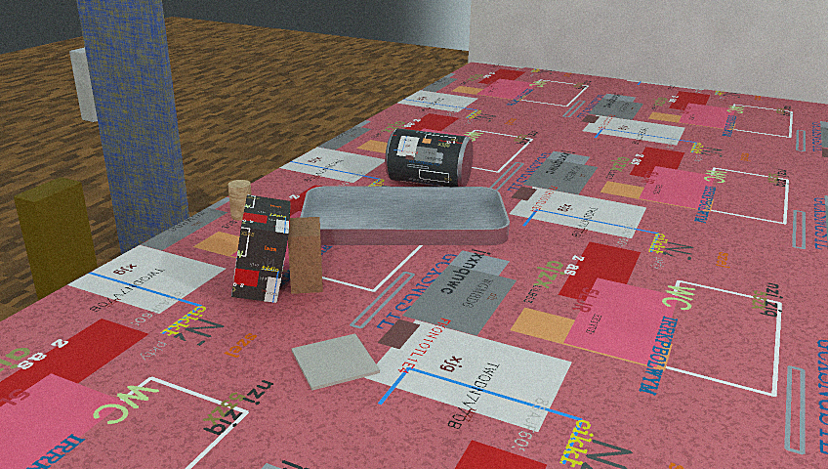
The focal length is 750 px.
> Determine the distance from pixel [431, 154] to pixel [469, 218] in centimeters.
11.5
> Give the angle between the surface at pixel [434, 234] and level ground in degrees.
89
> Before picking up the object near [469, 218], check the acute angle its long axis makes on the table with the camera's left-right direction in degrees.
2
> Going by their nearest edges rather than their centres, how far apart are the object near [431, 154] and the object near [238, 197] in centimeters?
19.5
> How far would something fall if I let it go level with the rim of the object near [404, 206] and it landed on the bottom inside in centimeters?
1.8
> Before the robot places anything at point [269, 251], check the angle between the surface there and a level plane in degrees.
90
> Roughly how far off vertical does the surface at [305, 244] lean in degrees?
0
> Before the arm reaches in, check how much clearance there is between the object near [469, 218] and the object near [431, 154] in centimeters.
1.5
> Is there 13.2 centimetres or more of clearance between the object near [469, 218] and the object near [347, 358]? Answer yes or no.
yes
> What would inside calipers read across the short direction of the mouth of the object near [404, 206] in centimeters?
12.7
